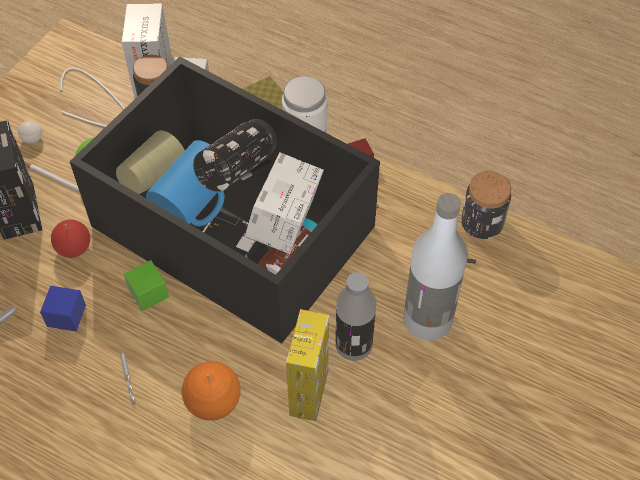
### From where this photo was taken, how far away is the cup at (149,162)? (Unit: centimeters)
153 cm

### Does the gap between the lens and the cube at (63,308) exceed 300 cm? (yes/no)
no

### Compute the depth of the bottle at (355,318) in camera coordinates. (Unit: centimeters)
137 cm

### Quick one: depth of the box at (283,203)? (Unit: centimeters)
144 cm

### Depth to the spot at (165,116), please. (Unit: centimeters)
161 cm

